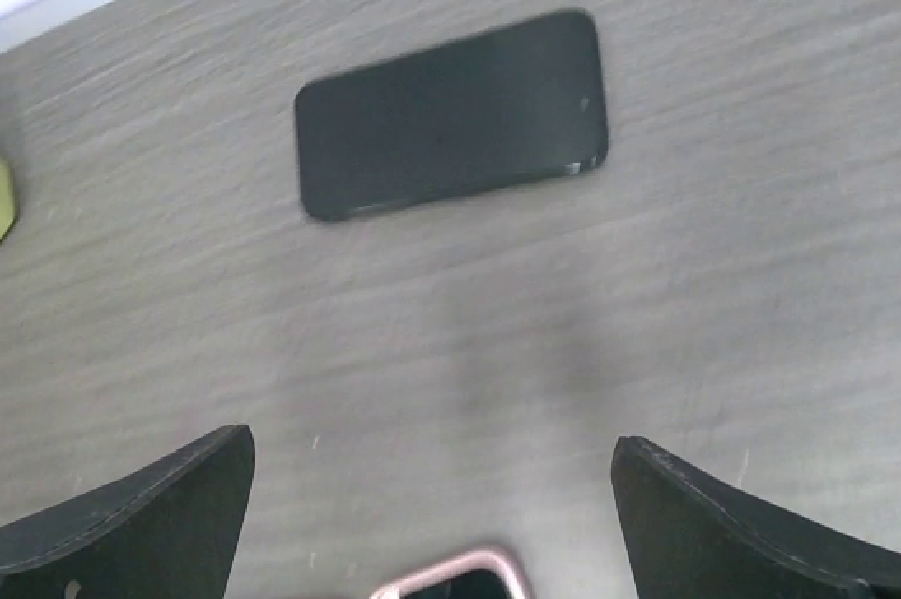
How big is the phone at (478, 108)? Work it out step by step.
True size ≈ 14.6 cm
Edges: (299, 144), (601, 85)
Apparent size = sqrt((601 - 299)^2 + (144 - 85)^2) = 308 px
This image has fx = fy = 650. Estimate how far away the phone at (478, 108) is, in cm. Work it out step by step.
Distance from the camera = focal length * true size / apparent size = 650 * 14.6 / 308 = 30.8 cm
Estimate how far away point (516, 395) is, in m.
0.286
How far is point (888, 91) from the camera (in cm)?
24.5
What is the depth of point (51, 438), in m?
0.367
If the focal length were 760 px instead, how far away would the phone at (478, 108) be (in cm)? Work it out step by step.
Distance from the camera = focal length * true size / apparent size = 760 * 14.6 / 308 = 36.0 cm
